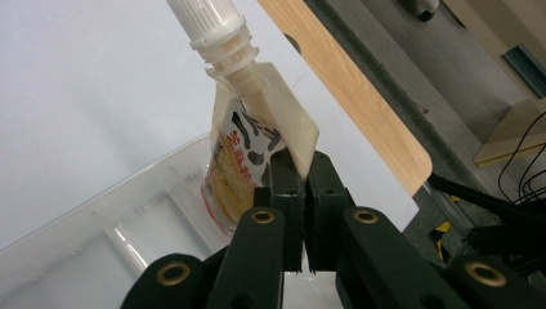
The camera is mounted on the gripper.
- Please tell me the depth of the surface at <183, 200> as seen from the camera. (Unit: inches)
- Roughly 9.3 in from the viewpoint.
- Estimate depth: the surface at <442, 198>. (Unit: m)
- Maybe 1.159 m.
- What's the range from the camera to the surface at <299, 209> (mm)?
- Looks like 81 mm.
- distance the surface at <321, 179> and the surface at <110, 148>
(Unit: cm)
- I get 21.0 cm.
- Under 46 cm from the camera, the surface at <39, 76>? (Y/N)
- Y
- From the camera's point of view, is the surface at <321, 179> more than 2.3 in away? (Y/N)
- Y
